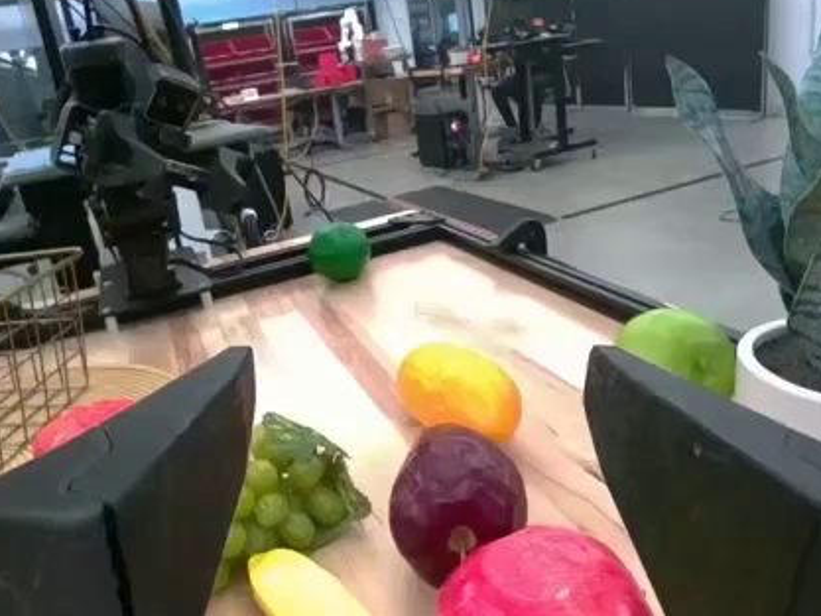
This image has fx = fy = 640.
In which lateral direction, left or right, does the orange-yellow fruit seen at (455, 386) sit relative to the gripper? right
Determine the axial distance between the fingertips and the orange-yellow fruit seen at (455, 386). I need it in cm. about 24.9 cm
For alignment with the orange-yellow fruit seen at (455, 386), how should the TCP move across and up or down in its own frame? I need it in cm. right 4.6 cm / down 15.3 cm
